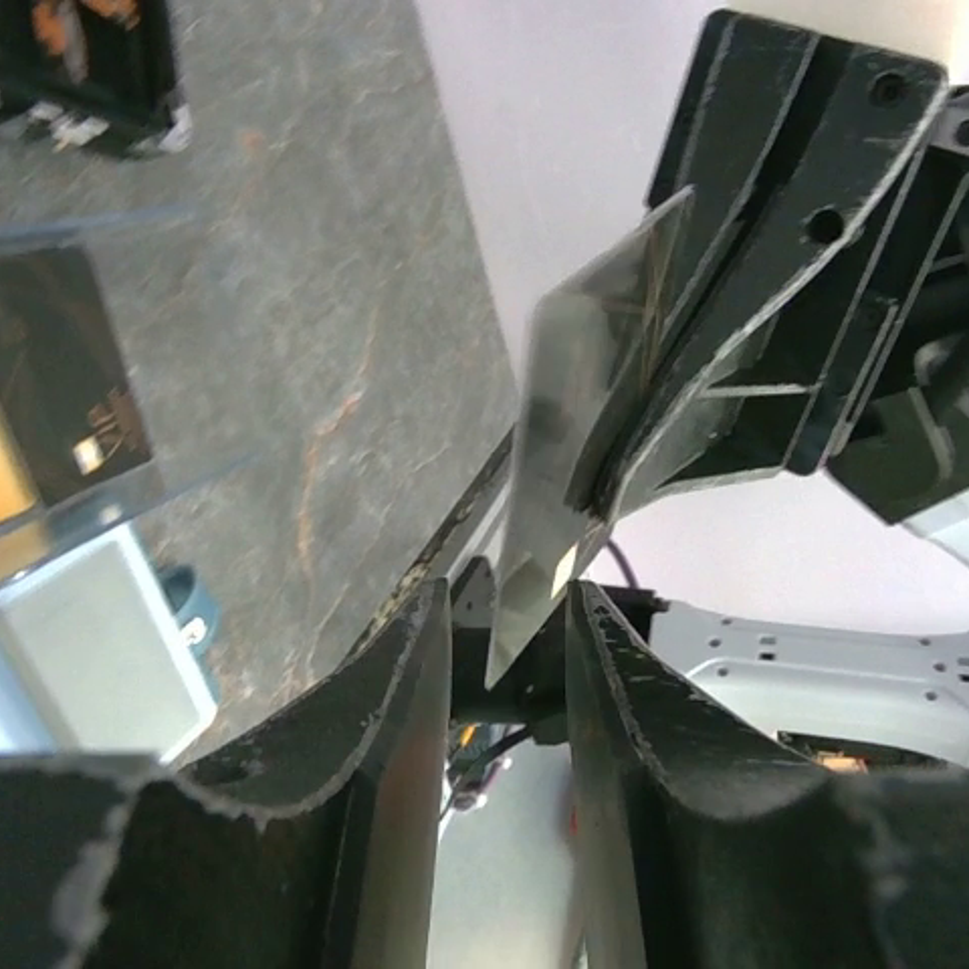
Operator: Please estimate how far the thin greyish credit card located at (588, 435) lies ahead of the gripper tips along its pointing axis.
Robot: 0.037 meters or so.
Operator: How far to the left or right of where the gripper is pointing is the thin greyish credit card located at (588, 435)?
Robot: Something like 0.016 meters to the right.
